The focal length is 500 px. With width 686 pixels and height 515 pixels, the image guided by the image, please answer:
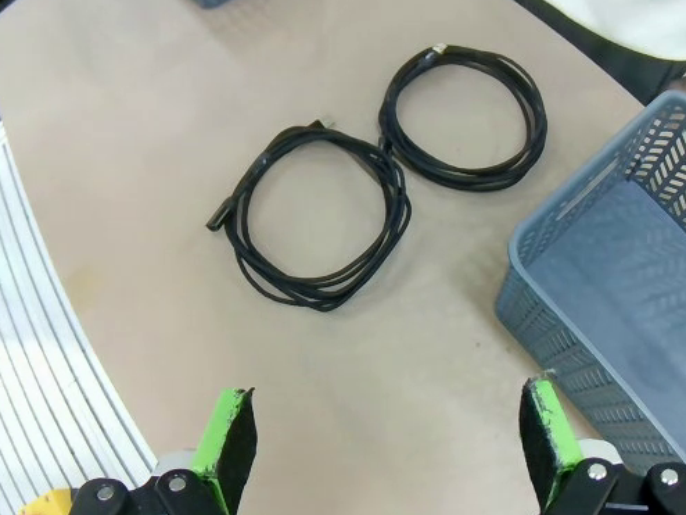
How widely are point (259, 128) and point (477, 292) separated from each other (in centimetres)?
26.9

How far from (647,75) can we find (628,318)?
0.330m

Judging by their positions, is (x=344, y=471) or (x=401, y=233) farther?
(x=401, y=233)

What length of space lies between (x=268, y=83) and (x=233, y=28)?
11.1 cm

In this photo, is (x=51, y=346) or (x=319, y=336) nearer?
(x=319, y=336)

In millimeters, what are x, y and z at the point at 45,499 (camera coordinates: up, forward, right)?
(-283, 471, -359)

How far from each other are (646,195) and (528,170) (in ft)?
0.414

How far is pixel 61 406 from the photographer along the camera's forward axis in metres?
0.559

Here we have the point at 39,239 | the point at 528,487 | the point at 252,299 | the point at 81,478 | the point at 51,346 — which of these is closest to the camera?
the point at 528,487

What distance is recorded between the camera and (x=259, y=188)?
47.1 centimetres

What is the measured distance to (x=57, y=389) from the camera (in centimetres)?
56.7

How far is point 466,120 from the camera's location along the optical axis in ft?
1.556

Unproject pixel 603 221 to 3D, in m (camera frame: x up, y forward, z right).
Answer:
(0.033, 0.419, 0.240)

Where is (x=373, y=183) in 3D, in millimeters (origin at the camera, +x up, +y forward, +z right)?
(68, 459, 28)

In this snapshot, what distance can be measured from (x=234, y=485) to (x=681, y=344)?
0.419 metres

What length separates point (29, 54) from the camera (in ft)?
1.955

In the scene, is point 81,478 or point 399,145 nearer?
point 399,145

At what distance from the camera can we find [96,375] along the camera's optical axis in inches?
22.23

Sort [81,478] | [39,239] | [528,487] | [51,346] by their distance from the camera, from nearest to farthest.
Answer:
[528,487], [81,478], [51,346], [39,239]

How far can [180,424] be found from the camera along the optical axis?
0.402 metres

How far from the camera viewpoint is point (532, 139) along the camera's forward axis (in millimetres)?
440

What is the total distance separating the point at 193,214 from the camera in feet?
1.539
